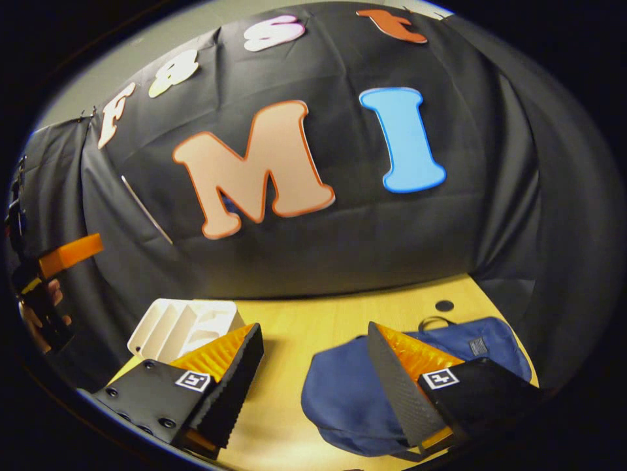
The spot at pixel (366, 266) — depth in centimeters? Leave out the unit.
54.7

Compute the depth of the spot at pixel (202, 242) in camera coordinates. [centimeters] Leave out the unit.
56.5

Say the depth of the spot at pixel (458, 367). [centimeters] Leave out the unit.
5.8

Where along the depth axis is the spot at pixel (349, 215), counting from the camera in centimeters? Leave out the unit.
48.1

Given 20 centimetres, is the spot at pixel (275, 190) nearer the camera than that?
No.

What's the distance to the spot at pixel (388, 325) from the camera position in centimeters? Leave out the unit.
45.0

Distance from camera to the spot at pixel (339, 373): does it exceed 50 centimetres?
No.

